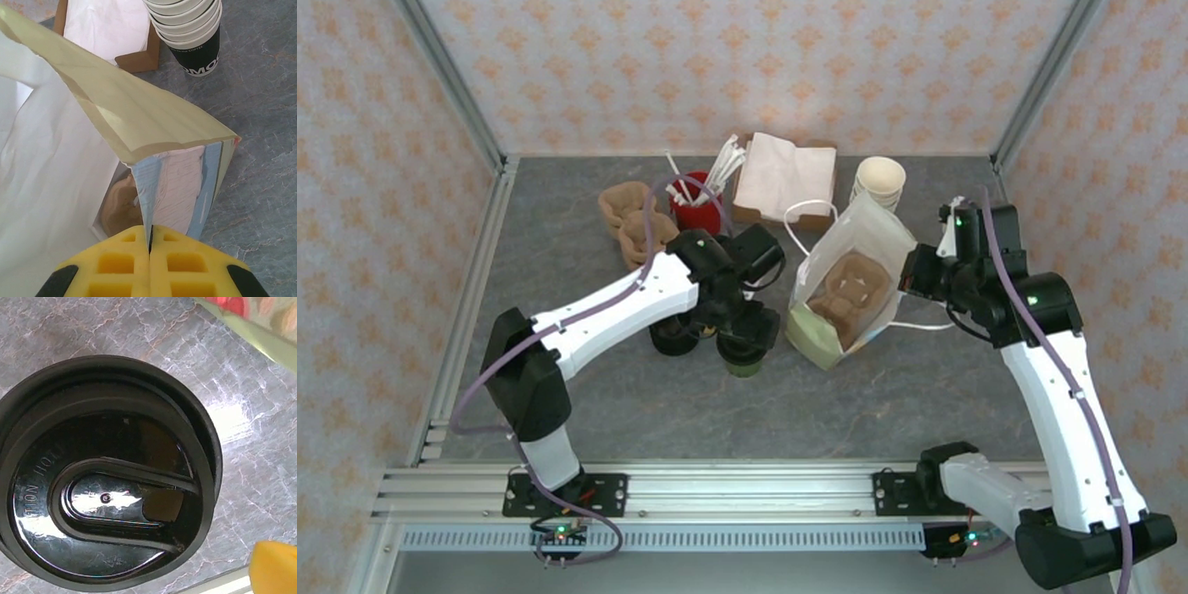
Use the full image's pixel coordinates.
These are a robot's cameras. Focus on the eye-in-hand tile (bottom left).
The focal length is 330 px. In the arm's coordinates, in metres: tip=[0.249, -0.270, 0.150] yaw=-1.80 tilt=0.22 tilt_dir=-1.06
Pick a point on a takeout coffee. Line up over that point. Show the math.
Takeout coffee: pixel (100, 475)
Spot straight below the gripper: (104, 523)
Gap right in the image ≈ -0.001 m
Gap up in the image ≈ 0.017 m
Image right, in the arm's axes = (cos(yaw), sin(yaw)) = (cos(-1.80), sin(-1.80)) = (-0.227, -0.974)
Image up, in the arm's axes = (-sin(yaw), cos(yaw)) = (0.974, -0.227)
Move = gap right × image right + gap up × image up = -0.001 × (-0.227, -0.974) + 0.017 × (0.974, -0.227) = (0.017, -0.003) m
Goal = tip + move = (0.249, -0.270) + (0.017, -0.003) = (0.266, -0.273) m
Distance to move = √(0.017² + (-0.003)²) = 0.017 m
Lined up to begin with (within 0.02 m)? 0.017 < 0.02, so yes
